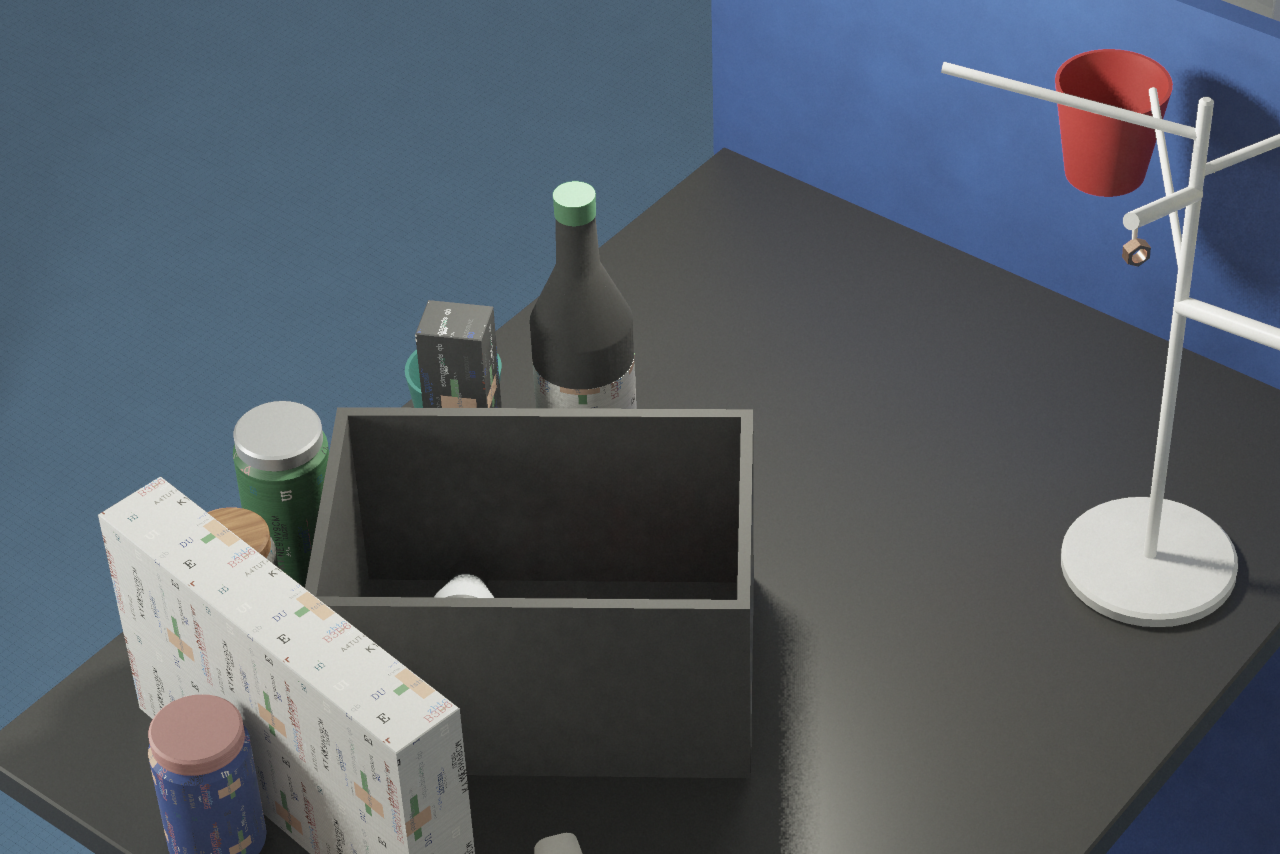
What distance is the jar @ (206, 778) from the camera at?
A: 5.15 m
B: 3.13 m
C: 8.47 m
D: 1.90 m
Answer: D: 1.90 m
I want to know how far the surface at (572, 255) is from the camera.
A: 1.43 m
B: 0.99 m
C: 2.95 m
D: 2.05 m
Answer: D: 2.05 m
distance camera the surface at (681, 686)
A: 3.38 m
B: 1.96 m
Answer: B: 1.96 m
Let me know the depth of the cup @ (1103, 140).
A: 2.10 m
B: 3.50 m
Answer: A: 2.10 m
